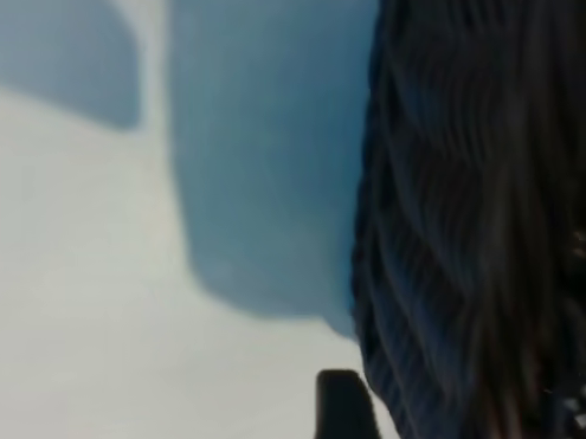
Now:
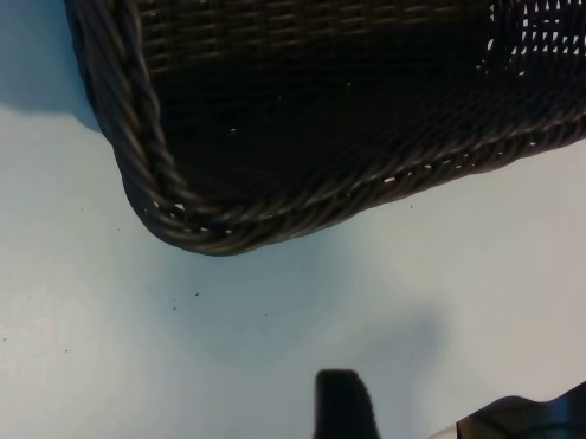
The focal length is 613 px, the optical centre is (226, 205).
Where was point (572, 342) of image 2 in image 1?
out of view
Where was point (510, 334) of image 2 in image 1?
out of view
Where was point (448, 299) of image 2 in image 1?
out of view
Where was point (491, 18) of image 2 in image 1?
out of view
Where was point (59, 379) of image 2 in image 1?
out of view
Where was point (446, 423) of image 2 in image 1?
out of view
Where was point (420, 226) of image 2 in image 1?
out of view
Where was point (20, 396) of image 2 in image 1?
out of view
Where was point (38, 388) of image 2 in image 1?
out of view
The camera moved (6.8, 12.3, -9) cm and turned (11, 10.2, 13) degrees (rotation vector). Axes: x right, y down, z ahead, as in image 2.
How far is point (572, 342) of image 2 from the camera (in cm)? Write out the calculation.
Same point in image 1: out of view, so can't triangulate
Depth by eye: about 37.6 cm
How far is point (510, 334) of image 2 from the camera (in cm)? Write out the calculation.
Same point in image 1: out of view, so can't triangulate
Depth by eye: about 34.6 cm
